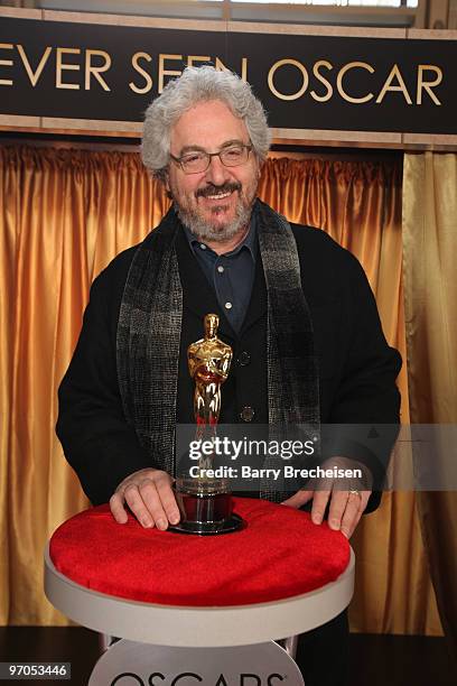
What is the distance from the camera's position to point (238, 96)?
4.36 feet

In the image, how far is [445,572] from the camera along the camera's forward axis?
2.16m

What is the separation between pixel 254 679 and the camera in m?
0.95

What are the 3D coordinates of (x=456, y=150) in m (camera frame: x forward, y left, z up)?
(2.01, -0.61, 0.52)

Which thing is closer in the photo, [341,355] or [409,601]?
[341,355]

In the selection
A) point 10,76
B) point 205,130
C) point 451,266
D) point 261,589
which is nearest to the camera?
point 261,589

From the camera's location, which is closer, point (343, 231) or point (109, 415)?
point (109, 415)

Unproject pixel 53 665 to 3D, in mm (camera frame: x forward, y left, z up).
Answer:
(1886, 443, -814)

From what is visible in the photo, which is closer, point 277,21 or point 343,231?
point 277,21

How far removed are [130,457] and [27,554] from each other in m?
1.34

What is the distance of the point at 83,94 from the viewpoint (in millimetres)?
1717

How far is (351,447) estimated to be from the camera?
1176 mm

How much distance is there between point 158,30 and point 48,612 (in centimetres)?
174

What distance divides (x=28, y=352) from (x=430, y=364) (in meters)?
1.22

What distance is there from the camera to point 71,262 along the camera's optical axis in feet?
7.63

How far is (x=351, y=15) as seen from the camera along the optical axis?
1752mm

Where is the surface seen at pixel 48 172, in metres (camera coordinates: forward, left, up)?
(2.27, 0.55, 0.52)

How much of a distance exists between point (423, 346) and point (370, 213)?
46 centimetres

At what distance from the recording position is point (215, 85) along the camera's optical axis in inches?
52.2

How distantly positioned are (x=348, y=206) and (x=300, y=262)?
900 millimetres

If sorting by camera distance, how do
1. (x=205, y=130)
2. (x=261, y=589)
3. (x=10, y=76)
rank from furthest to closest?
(x=10, y=76) → (x=205, y=130) → (x=261, y=589)

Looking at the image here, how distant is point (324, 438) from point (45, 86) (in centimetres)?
102

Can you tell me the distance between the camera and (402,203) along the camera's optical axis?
213 centimetres
